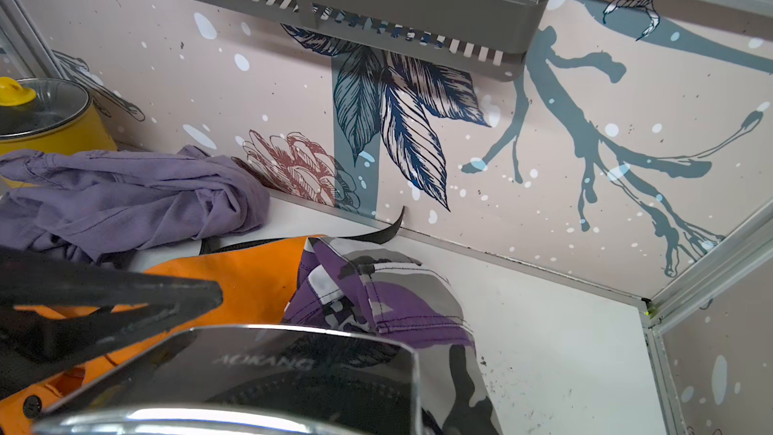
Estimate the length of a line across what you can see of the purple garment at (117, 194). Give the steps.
True size ≈ 12.8 cm
Opposite edges: (117, 152), (119, 251)
Size in pixels = sqrt((119 - 117)^2 + (251 - 152)^2) = 99 px
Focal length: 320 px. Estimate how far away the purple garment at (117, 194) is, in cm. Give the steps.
Distance = focal length * true size / size in pixels = 320 * 12.8 / 99 = 41.4 cm
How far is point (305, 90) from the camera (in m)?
0.517
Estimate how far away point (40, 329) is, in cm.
11.9
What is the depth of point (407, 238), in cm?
63.2
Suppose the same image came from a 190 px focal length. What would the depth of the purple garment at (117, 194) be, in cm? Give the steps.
Distance = focal length * true size / size in pixels = 190 * 12.8 / 99 = 24.6 cm
